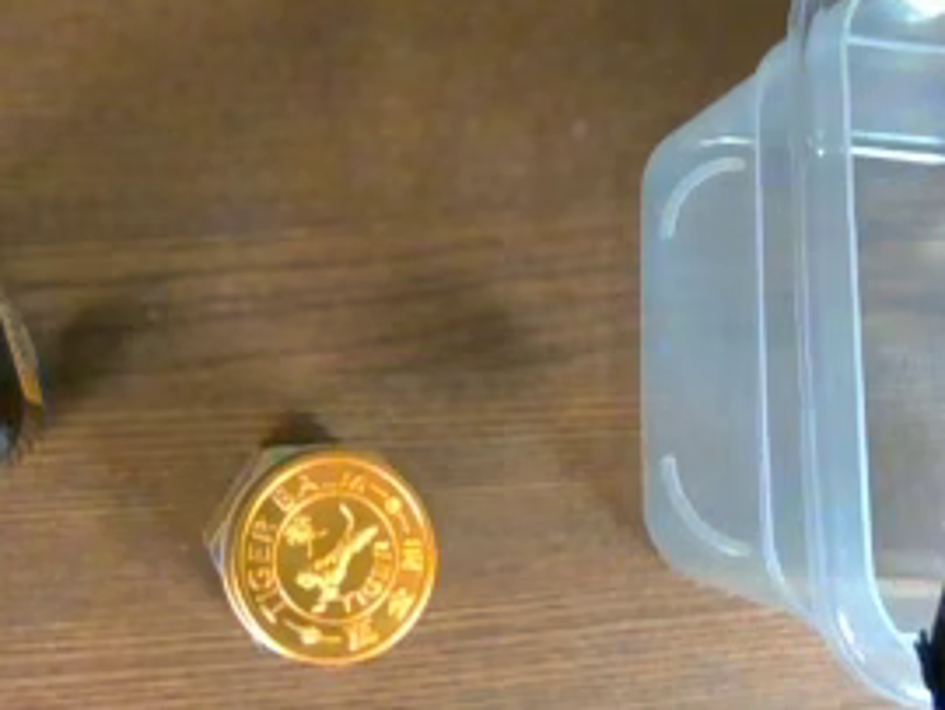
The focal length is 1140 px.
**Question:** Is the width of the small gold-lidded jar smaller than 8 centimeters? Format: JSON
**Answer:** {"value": true}

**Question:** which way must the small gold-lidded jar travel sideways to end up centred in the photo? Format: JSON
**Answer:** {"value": "right"}

